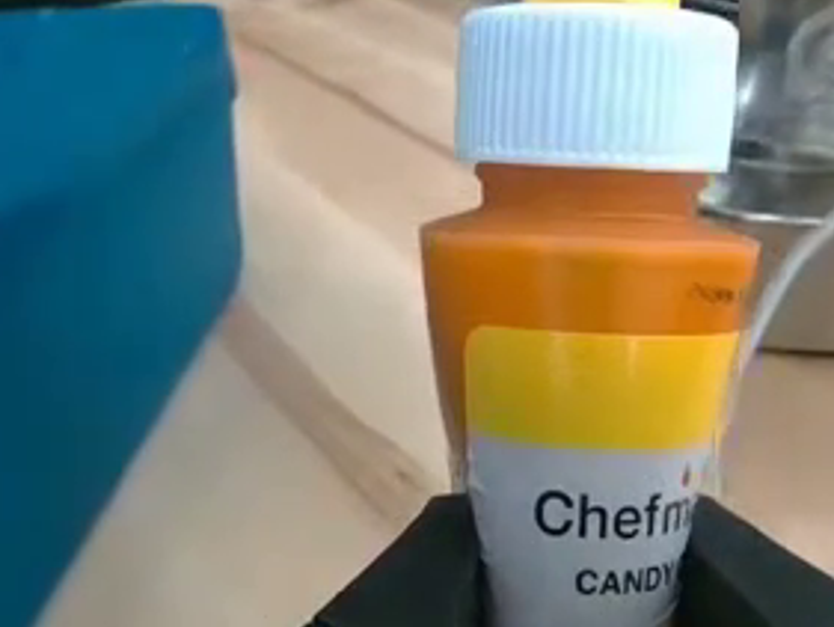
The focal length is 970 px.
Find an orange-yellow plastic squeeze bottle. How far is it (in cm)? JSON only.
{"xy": [583, 280], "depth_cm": 8.3}
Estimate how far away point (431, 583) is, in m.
0.082
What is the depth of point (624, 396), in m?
0.085
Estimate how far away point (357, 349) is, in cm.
23.3
